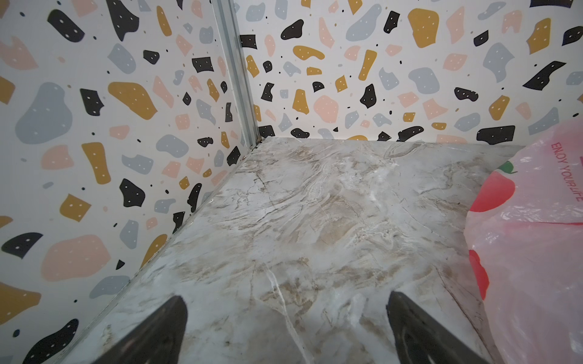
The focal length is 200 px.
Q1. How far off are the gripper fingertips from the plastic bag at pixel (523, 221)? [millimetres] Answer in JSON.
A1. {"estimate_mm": 208}

